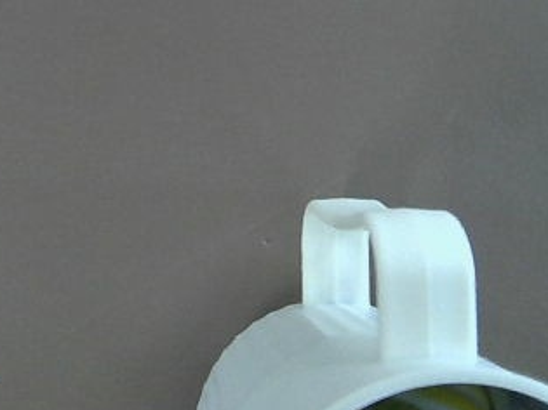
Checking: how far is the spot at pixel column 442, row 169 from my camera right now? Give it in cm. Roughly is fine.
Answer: 26 centimetres
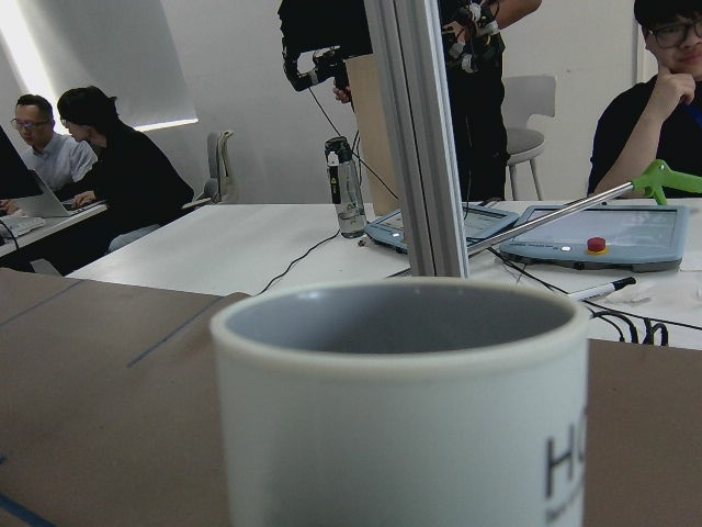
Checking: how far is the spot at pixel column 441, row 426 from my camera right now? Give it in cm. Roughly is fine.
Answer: 9 centimetres
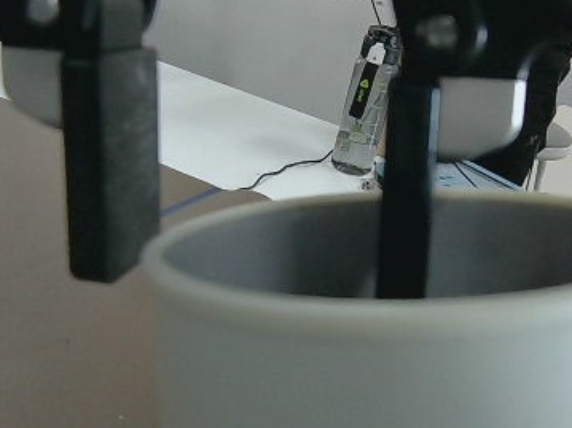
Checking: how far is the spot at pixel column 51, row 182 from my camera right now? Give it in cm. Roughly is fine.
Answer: 69 centimetres
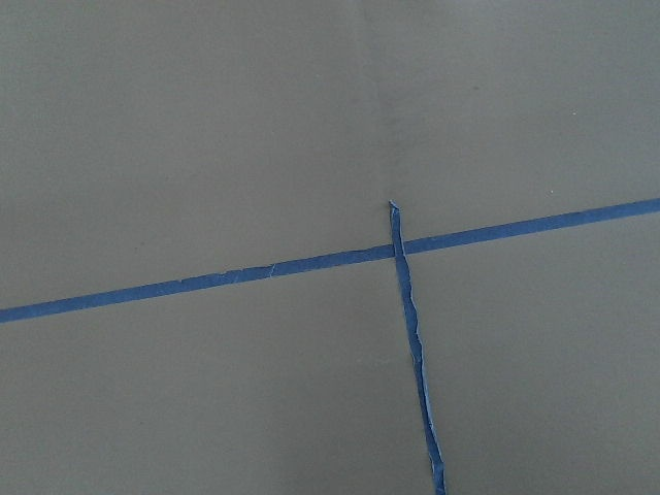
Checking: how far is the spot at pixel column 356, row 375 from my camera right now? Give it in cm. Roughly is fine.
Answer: 36 centimetres
